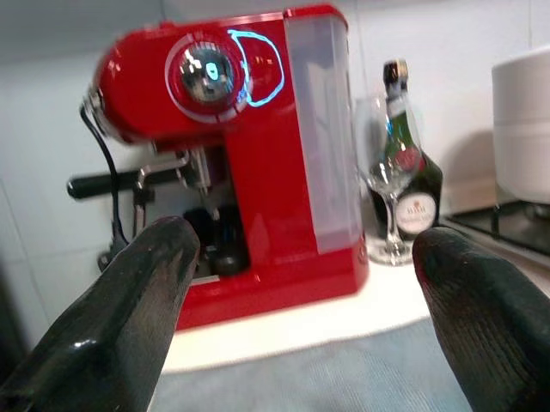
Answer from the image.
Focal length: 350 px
range to point (264,244):
13.5 in
point (112,307) distance from point (356,296):
12.9 in
sensor-to-point (164,34) distance:
11.6 in
point (356,296) observed depth:
14.2 in
point (384,240) to point (264,244) straight line:
8.0 in
